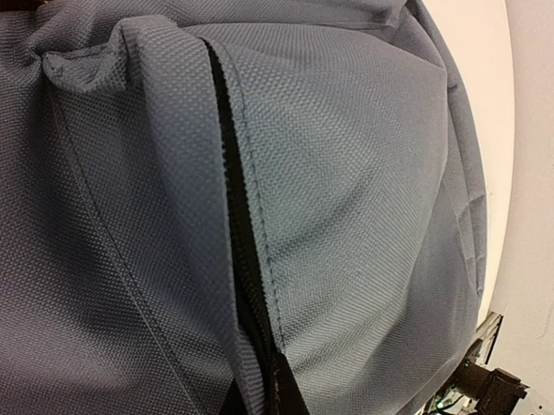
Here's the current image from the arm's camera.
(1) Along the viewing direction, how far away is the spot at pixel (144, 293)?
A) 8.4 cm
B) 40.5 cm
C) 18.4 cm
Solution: A) 8.4 cm
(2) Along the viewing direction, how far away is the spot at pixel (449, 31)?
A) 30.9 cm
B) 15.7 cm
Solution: A) 30.9 cm
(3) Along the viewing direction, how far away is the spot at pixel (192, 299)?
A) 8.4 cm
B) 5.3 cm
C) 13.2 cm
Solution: A) 8.4 cm
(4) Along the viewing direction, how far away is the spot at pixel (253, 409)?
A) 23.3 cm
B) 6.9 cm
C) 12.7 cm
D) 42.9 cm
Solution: B) 6.9 cm
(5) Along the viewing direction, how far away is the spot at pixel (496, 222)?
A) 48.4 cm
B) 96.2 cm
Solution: A) 48.4 cm
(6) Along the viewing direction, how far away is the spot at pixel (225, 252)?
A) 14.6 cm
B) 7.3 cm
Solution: B) 7.3 cm
